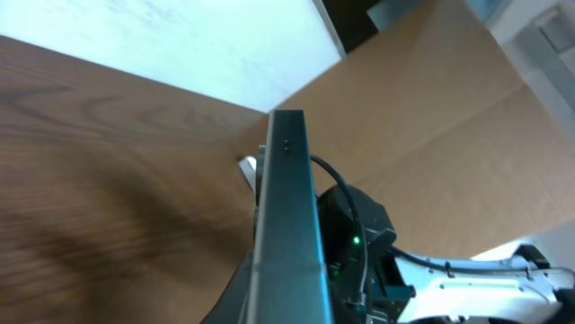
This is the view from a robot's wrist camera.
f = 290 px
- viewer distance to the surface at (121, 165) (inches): 17.0
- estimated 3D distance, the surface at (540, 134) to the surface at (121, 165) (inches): 43.4
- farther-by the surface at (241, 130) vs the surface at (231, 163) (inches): 6.9
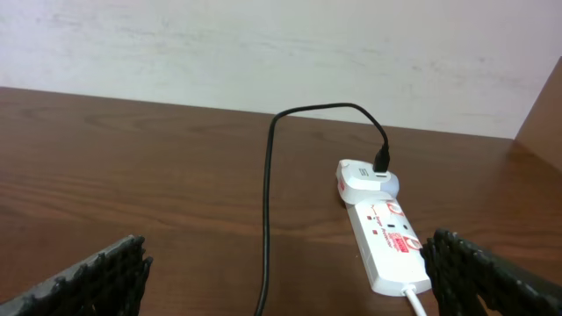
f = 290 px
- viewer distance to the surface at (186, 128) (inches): 20.4
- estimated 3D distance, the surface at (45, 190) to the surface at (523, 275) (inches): 17.5
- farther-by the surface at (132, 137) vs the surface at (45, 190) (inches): 4.9
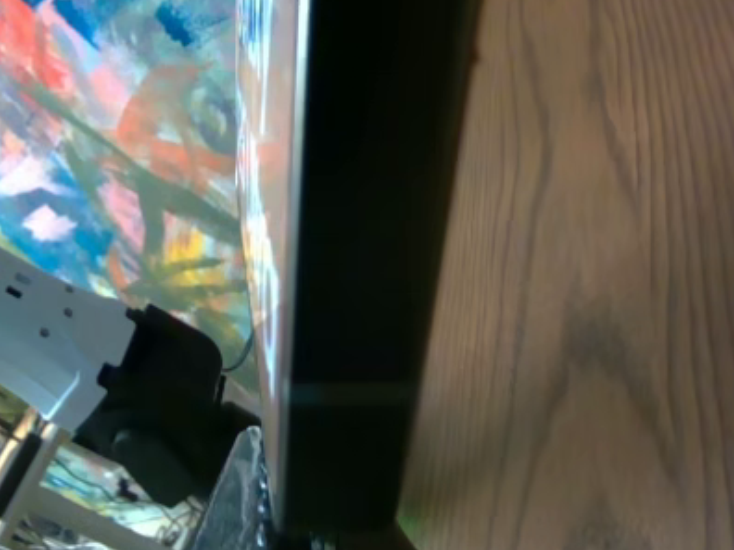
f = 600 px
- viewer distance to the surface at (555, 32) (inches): 19.9
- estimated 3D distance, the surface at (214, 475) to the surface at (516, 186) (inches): 10.7
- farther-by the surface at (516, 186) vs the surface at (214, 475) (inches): 3.9
